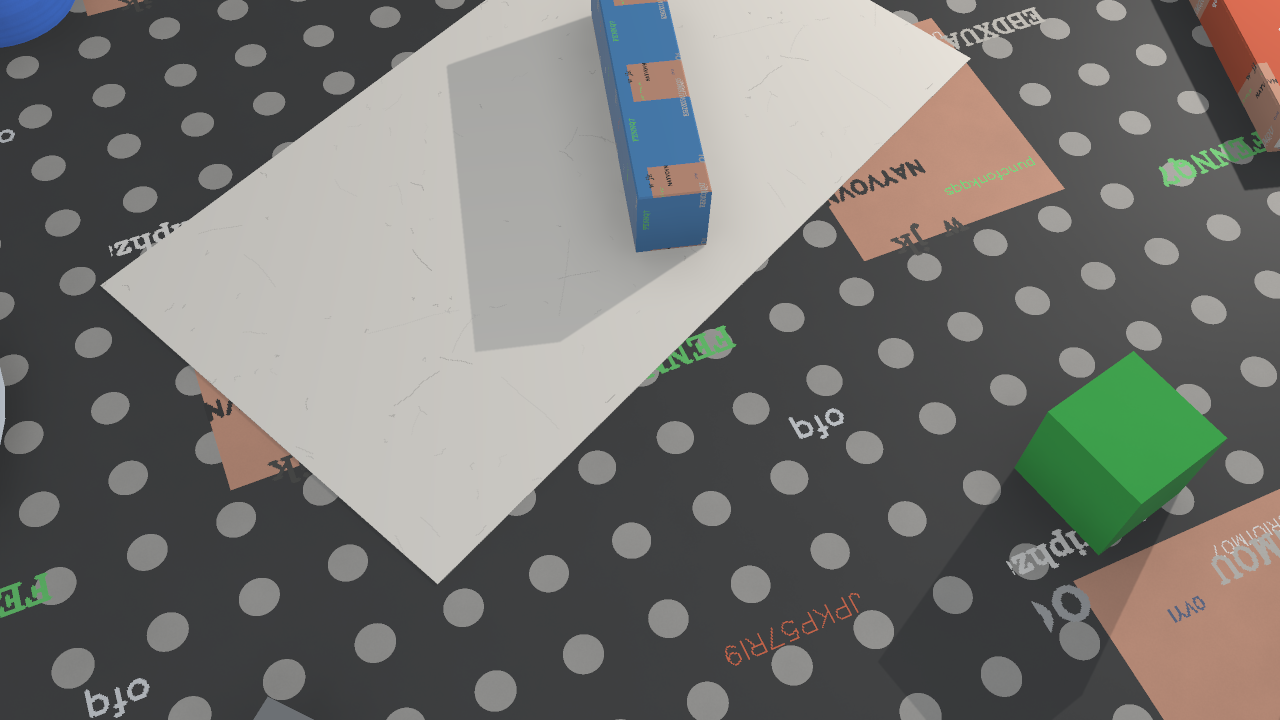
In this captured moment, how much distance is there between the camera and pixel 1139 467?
55.1 centimetres

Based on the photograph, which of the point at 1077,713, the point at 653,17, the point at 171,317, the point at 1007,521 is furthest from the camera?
the point at 653,17

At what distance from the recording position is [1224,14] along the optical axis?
749 mm

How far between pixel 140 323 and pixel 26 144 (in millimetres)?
147

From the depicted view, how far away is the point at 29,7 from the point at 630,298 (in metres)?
0.40

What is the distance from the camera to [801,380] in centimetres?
63.5

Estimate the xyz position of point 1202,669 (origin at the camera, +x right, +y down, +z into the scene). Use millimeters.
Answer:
(249, 137, 561)

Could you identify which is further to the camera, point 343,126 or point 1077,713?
point 343,126

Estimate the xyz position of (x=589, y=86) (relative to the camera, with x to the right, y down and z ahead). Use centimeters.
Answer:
(-2.9, -15.9, 73.6)

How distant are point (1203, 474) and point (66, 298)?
0.58 meters

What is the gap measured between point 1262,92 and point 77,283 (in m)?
0.66

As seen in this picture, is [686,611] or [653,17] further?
[653,17]

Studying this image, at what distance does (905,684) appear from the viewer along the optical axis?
1.821ft

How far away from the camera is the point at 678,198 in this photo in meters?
0.64

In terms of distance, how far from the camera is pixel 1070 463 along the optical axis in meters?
0.57

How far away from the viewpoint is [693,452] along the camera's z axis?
2.011 feet

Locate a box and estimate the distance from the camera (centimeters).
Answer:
(653, 124), 66.1 centimeters

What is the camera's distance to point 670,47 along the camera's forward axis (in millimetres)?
691
